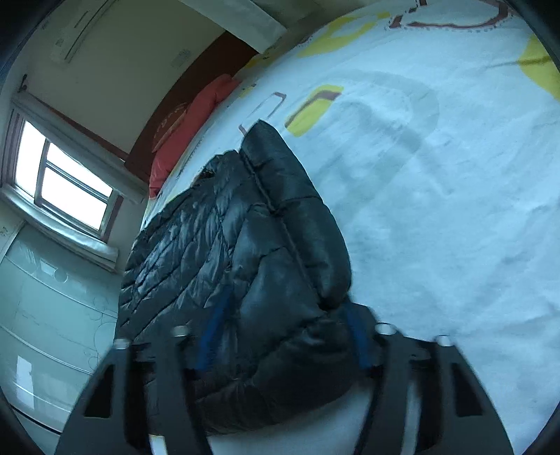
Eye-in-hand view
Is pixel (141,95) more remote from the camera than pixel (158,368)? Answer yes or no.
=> yes
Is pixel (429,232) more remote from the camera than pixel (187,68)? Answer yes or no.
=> no
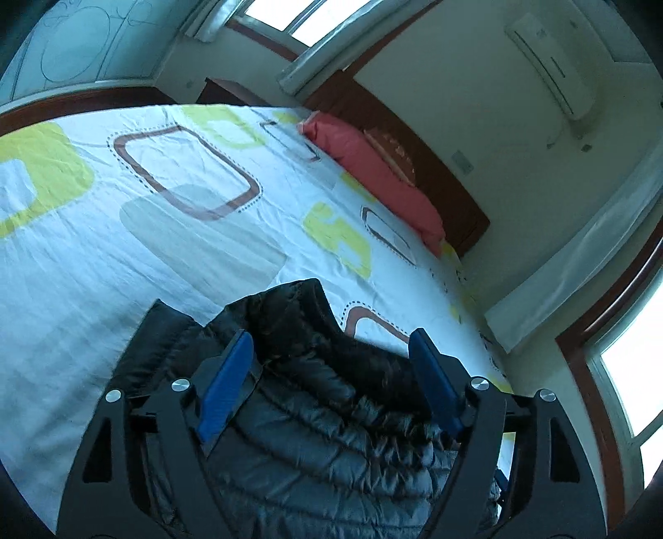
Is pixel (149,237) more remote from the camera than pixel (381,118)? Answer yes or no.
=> no
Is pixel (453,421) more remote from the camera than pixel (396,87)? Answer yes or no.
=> no
